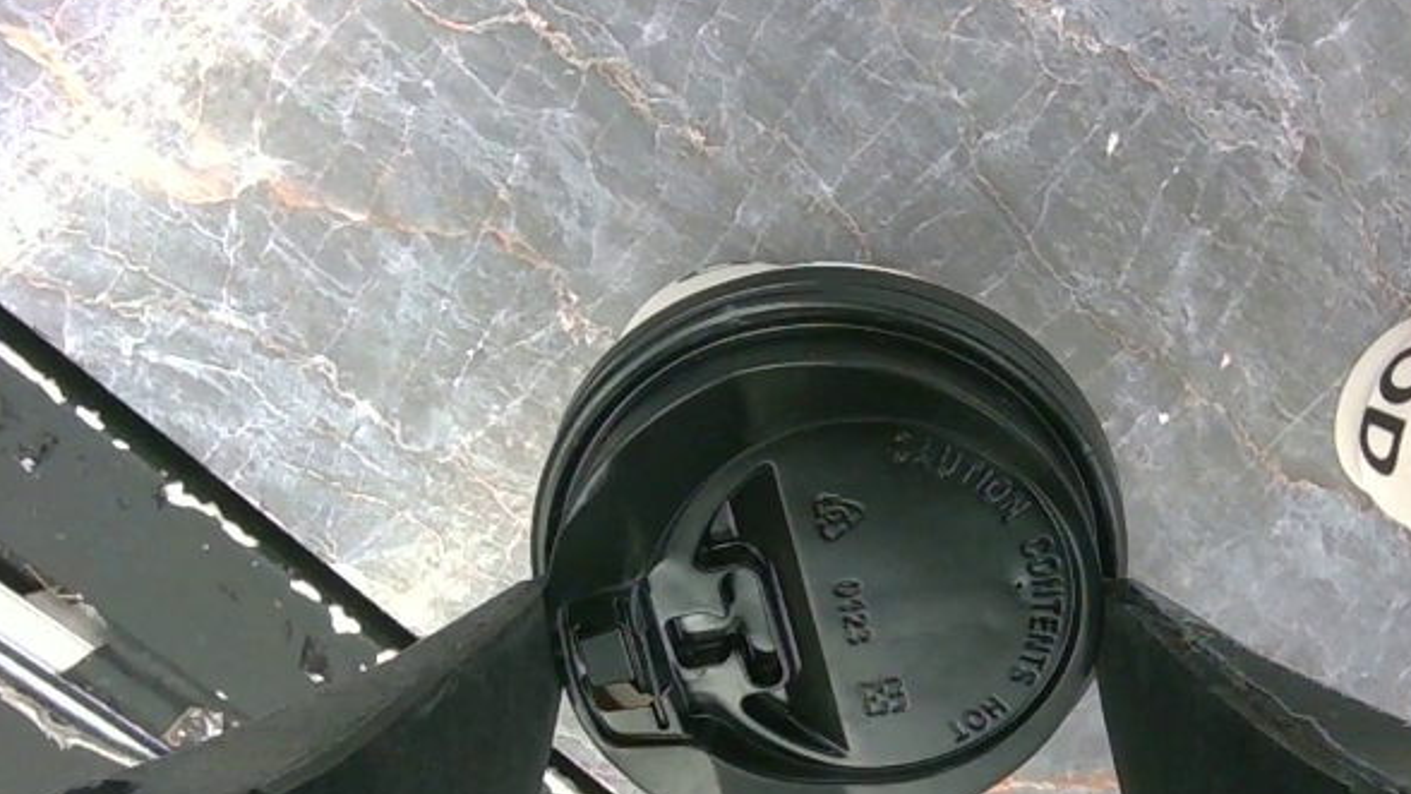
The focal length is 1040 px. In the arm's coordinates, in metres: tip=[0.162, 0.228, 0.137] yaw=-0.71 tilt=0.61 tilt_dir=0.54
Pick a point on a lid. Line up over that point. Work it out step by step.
Lid: at (831, 528)
Spot straight below the gripper: (826, 602)
Offset right in the image ~ -0.001 m
Offset up in the image ~ 0.014 m
Image right, in the arm's axes = (cos(yaw), sin(yaw)) = (cos(-0.71), sin(-0.71)) = (0.758, -0.652)
Image up, in the arm's axes = (-sin(yaw), cos(yaw)) = (0.652, 0.758)
Move = offset right * image right + offset up * image up = -0.001 * (0.758, -0.652) + 0.014 * (0.652, 0.758) = (0.008, 0.011) m
New position = tip + move = (0.162, 0.228) + (0.008, 0.011) = (0.170, 0.239) m
Length of the move = sqrt(0.008**2 + 0.011**2) = 0.014 m
Lined up before moving (within 0.02 m)? 0.014 < 0.02, so yes
